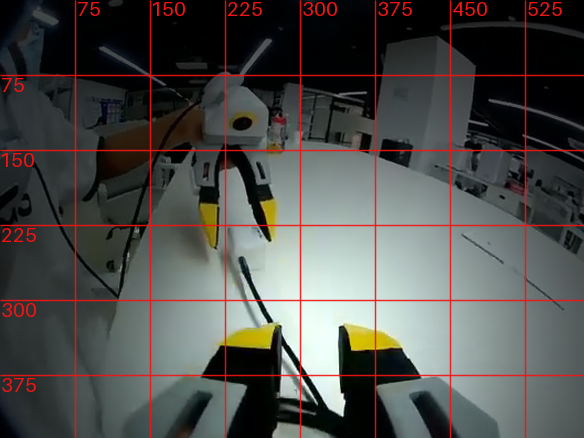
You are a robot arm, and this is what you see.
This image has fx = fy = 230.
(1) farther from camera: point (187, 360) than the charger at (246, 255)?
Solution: no
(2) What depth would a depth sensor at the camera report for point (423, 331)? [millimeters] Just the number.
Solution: 176
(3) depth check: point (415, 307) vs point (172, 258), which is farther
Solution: point (172, 258)
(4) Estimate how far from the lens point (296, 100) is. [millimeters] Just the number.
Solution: 6042
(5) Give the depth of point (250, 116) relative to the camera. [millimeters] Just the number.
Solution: 205
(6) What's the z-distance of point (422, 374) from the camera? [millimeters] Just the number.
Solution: 132
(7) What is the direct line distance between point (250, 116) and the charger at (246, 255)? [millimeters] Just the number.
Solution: 139
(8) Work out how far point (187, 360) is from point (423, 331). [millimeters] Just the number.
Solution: 207
